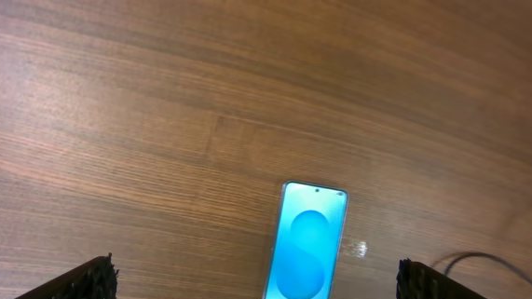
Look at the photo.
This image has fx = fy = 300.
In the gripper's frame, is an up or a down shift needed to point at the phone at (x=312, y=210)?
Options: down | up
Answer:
down
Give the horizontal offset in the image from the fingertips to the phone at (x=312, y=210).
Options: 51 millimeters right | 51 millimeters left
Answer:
51 millimeters right
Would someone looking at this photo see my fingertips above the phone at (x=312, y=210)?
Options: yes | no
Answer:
no
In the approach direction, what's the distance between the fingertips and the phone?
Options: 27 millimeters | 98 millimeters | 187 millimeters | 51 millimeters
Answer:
187 millimeters
